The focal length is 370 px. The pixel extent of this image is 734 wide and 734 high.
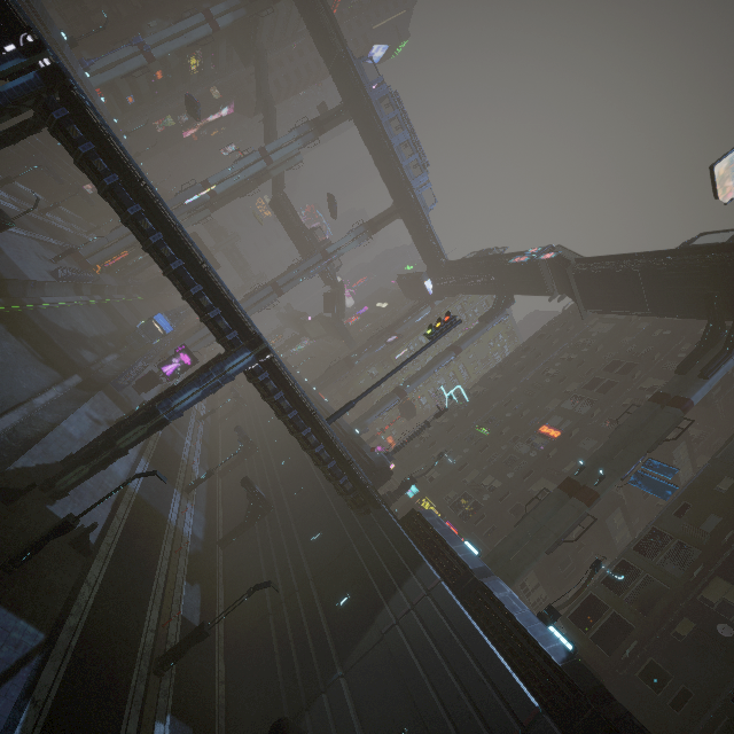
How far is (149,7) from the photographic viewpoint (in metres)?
51.5

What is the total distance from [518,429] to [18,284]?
4673cm

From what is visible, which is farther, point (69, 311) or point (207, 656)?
point (69, 311)

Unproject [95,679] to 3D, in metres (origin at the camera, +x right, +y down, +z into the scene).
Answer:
(-9.76, 11.25, 13.21)

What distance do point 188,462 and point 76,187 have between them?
1878 inches

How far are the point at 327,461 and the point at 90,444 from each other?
12.5m

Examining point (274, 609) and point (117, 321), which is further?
point (117, 321)

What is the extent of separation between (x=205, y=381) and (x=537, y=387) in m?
34.4

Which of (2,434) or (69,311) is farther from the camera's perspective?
(69,311)

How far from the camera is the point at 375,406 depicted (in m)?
44.3

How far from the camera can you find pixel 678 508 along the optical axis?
23.7 meters

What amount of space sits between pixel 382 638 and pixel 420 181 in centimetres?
5371

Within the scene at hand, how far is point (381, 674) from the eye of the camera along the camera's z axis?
1559 centimetres

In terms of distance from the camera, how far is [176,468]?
102 ft

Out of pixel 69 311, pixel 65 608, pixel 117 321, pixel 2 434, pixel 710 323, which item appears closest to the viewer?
pixel 65 608

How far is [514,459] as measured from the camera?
1347 inches

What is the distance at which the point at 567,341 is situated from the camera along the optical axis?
155ft

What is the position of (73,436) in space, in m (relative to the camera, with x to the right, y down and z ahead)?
(-17.23, 4.08, 21.58)

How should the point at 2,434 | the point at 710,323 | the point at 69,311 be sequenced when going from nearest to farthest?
the point at 2,434, the point at 710,323, the point at 69,311

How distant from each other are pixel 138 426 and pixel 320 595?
43.8 ft

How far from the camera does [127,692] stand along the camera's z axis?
13977mm

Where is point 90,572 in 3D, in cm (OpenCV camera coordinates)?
(-1215, 903, 1609)

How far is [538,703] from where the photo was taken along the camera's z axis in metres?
12.5
